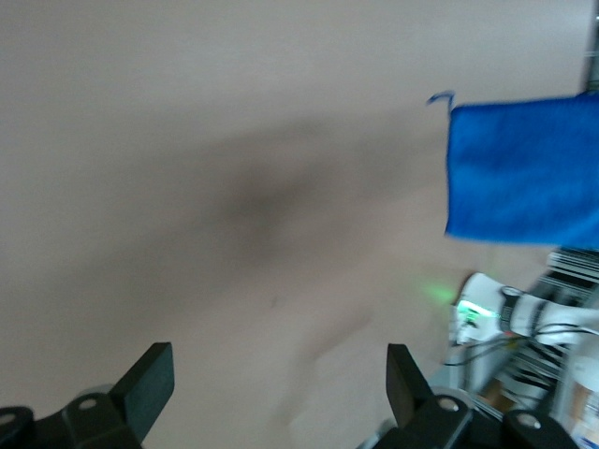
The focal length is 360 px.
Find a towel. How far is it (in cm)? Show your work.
Pixel: (552, 187)
Edge pixels: (522, 102), (522, 242)
Span in pixels = 242 - 102 = 140 px
Actual span: about 14.4 cm
Distance from the camera = focal length * actual span / span in pixels = 360 * 14.4 / 140 = 37.0 cm
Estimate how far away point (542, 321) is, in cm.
91.6
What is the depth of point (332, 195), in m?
0.670
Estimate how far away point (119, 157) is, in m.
0.438
